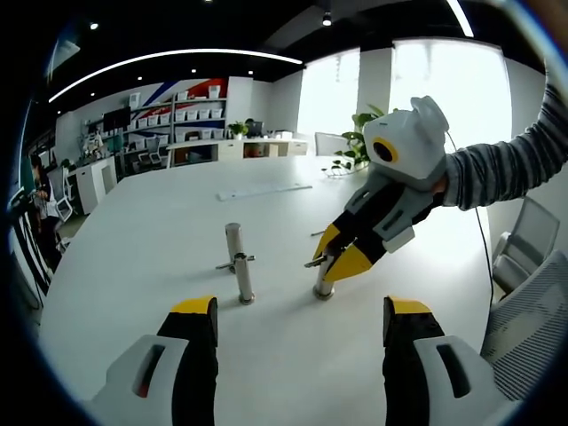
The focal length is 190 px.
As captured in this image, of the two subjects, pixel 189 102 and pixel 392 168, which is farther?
pixel 189 102

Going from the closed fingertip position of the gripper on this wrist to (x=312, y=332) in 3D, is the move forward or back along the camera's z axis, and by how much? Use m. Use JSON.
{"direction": "forward", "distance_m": 0.049}

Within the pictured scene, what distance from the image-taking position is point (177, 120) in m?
3.594

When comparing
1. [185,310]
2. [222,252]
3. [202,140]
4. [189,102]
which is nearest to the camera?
[185,310]

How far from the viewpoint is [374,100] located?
226.5 cm

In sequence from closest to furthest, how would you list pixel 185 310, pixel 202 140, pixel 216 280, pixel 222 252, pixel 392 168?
pixel 185 310
pixel 392 168
pixel 216 280
pixel 222 252
pixel 202 140

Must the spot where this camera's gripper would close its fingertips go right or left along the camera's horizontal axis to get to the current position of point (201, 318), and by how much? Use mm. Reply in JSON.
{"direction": "left", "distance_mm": 51}

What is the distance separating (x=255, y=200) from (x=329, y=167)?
0.613m

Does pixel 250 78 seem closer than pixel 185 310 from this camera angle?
No

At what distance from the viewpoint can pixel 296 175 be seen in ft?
2.431

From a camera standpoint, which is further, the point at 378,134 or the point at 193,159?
the point at 193,159

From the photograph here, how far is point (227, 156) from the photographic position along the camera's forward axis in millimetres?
2635

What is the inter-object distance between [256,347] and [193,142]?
3.739 m

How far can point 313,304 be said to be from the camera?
0.198 m

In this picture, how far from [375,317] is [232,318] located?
0.159 m

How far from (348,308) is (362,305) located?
19 mm

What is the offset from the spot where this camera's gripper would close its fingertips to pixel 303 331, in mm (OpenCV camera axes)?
(4, 56, 49)

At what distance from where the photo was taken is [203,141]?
3045mm

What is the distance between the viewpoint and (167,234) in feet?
0.952

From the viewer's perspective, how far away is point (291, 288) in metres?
0.218

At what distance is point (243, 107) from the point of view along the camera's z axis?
178.60 inches

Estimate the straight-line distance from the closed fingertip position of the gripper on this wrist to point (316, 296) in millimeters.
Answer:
102

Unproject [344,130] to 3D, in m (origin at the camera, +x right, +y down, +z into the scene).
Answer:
(0.880, -1.574, 3.064)

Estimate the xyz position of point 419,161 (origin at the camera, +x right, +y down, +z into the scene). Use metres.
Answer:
(0.102, -0.046, 0.126)

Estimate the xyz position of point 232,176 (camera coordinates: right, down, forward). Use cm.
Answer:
(-23.9, -15.6, 67.5)

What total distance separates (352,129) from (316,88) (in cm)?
148.3

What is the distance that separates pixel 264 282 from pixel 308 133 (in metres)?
4.184
